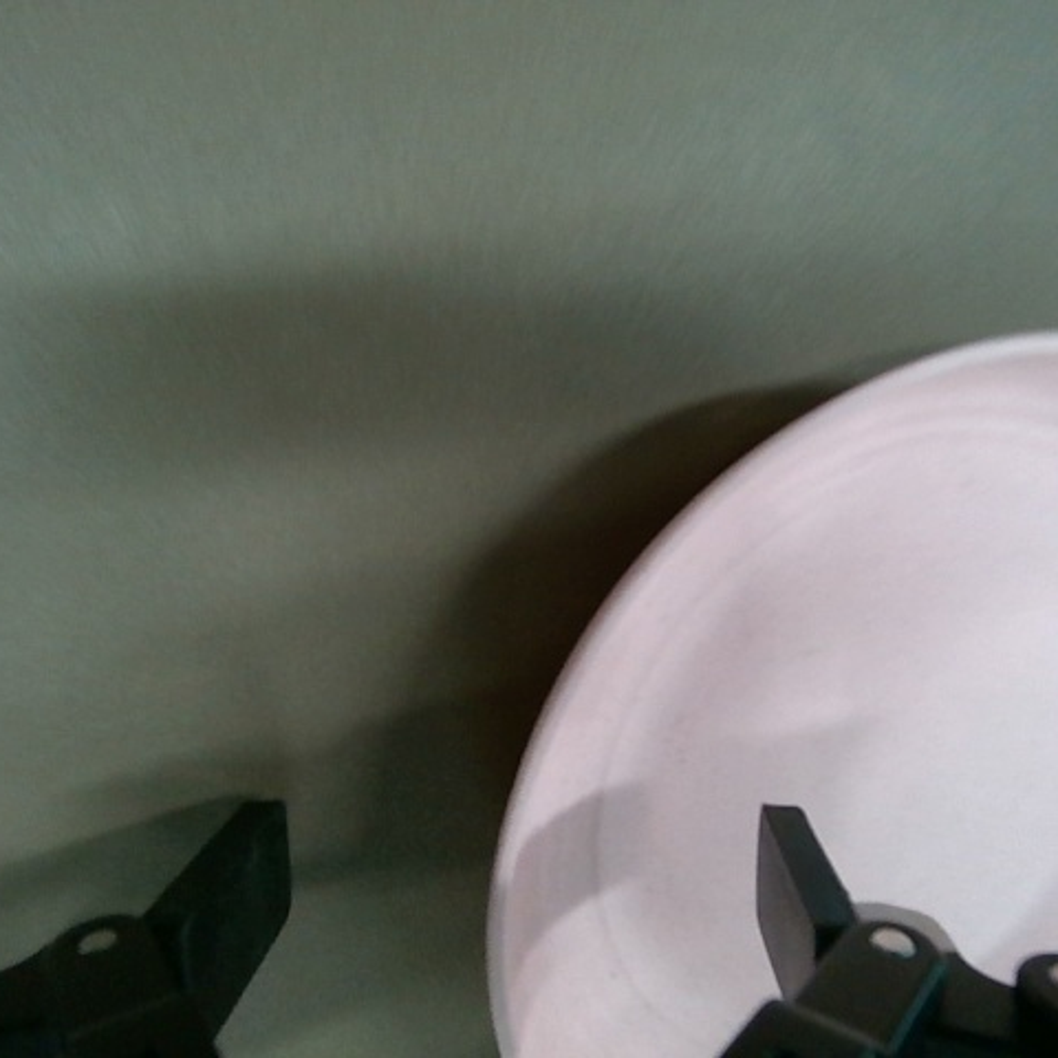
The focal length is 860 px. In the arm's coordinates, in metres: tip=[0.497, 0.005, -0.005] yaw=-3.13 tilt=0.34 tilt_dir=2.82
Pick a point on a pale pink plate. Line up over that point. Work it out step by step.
Pale pink plate: at (922, 706)
Where the gripper would land: (521, 861)
Error right in the picture ≈ 0.091 m
Error up in the picture ≈ 0.019 m
Picture right, in the arm's axes = (cos(yaw), sin(yaw)) = (cos(-3.13), sin(-3.13)) = (-1.000, -0.012)
Picture up, in the arm's axes = (-sin(yaw), cos(yaw)) = (0.012, -1.000)
Move = error right * picture right + error up * picture up = 0.091 * (-1.000, -0.012) + 0.019 * (0.012, -1.000) = (-0.091, -0.020) m
Target = tip + move = (0.497, 0.005) + (-0.091, -0.020) = (0.406, -0.015) m
Distance to move = sqrt((-0.091)^2 + (-0.020)^2) = 0.093 m
Already lined up (within 0.02 m)? 0.093 >= 0.02, so no
